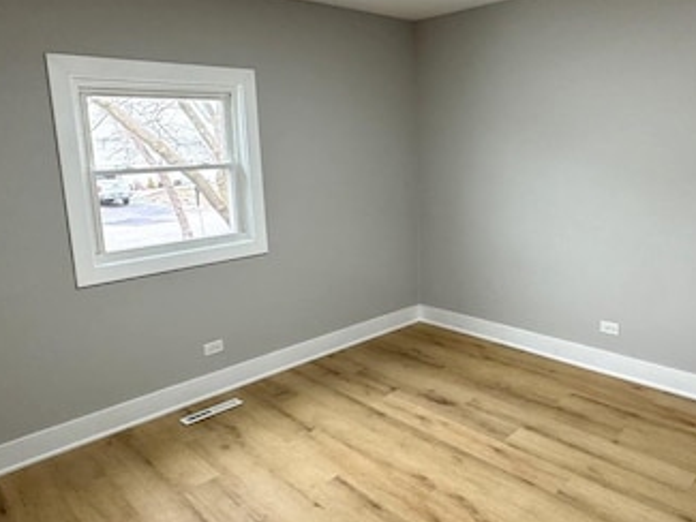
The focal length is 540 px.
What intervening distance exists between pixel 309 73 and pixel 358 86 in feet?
1.39

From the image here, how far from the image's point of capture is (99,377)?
10.1ft

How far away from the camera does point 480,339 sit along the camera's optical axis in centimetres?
408

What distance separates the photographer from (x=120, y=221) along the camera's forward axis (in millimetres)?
3154

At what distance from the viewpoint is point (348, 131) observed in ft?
12.6

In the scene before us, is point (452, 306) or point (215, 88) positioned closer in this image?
point (215, 88)

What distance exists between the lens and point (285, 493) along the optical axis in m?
2.47

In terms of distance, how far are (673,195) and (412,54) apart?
2.28 metres

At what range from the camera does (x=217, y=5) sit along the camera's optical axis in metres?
3.15

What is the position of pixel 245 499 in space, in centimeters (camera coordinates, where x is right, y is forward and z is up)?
(-41, 246, -102)

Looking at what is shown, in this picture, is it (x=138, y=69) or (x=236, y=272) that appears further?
(x=236, y=272)

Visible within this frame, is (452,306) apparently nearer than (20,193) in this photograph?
No

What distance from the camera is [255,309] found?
3621 millimetres

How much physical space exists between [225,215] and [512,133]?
6.57 feet

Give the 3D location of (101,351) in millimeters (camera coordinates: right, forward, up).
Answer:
(-1259, 3067, -465)

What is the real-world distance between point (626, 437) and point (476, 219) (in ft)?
6.13

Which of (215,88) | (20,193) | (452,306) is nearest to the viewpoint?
(20,193)

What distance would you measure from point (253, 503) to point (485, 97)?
290cm

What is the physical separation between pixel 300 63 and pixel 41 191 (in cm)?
169

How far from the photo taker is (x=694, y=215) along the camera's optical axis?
274 centimetres

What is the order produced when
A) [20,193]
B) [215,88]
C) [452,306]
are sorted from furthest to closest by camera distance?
[452,306] → [215,88] → [20,193]

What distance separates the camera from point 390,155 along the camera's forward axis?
13.6 feet

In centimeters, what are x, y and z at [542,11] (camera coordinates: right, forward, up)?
(127, 322, 161)
